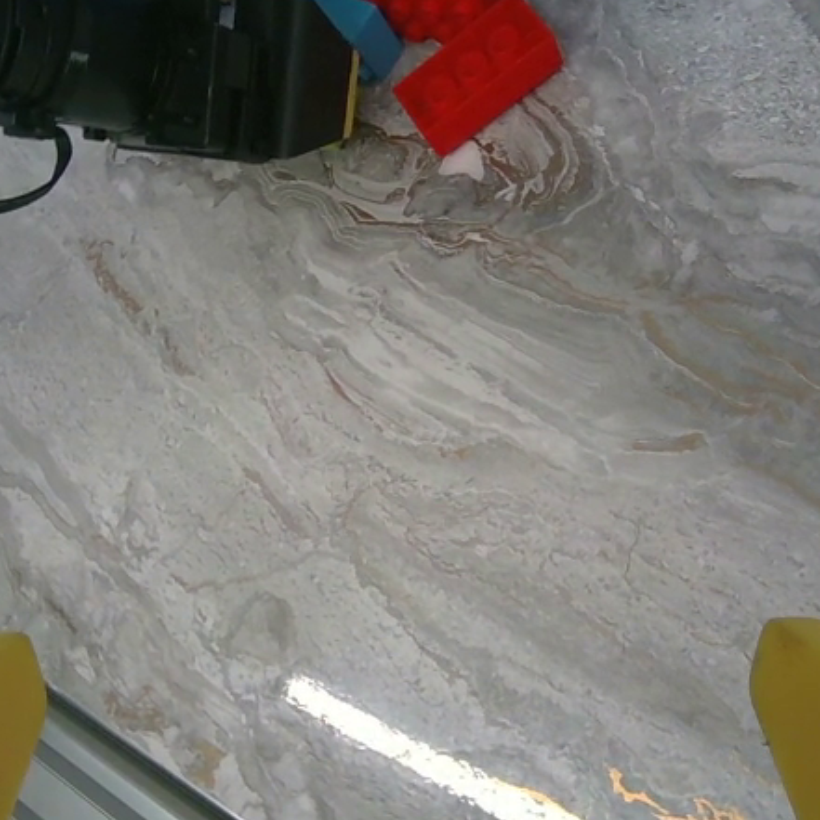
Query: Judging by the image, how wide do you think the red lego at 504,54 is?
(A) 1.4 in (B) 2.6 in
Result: (A) 1.4 in
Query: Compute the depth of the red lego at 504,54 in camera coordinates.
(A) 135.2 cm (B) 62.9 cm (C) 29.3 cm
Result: (C) 29.3 cm
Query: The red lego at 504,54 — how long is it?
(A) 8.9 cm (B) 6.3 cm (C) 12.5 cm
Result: (B) 6.3 cm
